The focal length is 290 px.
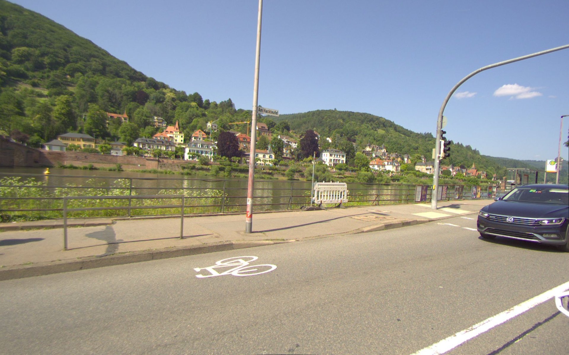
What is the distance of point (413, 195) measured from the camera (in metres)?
16.5

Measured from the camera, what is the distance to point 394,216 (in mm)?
10180

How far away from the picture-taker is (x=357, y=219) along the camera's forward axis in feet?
30.5

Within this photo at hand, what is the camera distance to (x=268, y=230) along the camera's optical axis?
7.48 meters

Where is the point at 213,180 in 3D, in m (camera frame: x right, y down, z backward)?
(-2.33, 0.01, -9.31)

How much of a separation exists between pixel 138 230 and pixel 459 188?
68.3ft

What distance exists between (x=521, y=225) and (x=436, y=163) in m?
7.67

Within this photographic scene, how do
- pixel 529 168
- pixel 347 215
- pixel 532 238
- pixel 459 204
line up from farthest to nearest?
pixel 529 168
pixel 459 204
pixel 347 215
pixel 532 238

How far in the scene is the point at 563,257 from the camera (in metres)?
5.89

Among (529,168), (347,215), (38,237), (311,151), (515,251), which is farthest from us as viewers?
(529,168)

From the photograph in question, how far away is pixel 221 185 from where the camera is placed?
9.39 metres

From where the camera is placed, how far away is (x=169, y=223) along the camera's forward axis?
24.7 feet

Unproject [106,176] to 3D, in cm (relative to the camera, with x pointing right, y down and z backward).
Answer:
(-469, -8, -759)

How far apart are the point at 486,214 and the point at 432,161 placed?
6999mm

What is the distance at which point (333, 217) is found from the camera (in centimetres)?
955

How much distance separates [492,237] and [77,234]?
396 inches

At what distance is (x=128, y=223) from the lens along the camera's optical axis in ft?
24.0

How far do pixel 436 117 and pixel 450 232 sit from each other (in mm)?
7815

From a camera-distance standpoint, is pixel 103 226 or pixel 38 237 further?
pixel 103 226

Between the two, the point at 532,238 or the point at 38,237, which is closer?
the point at 38,237

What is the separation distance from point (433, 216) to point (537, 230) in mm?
4825

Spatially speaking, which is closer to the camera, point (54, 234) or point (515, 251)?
point (54, 234)

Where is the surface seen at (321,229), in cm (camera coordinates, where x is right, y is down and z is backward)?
(97, 132, -804)
